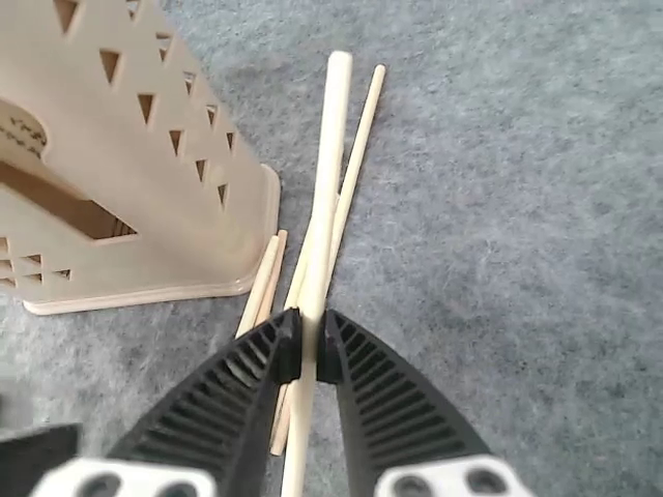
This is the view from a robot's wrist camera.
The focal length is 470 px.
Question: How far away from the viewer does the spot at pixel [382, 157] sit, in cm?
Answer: I'd estimate 22.9 centimetres.

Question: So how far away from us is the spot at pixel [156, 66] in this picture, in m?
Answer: Maybe 0.151 metres.

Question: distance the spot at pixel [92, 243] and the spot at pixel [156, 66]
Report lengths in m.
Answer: That's roughly 0.072 metres.

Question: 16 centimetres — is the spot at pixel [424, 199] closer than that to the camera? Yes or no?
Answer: No.

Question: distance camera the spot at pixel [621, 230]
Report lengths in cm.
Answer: The depth is 18.2 centimetres.

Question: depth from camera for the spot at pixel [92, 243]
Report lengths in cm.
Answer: The camera is 17.8 centimetres from the spot at pixel [92, 243].

